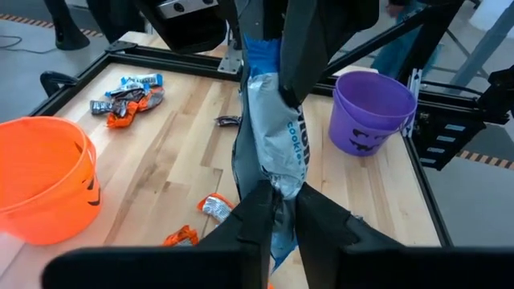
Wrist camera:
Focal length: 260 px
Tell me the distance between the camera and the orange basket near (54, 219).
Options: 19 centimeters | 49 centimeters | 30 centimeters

30 centimeters

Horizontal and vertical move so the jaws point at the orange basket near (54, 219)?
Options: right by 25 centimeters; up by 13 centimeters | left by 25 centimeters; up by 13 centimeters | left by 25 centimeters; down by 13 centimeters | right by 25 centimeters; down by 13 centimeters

left by 25 centimeters; down by 13 centimeters

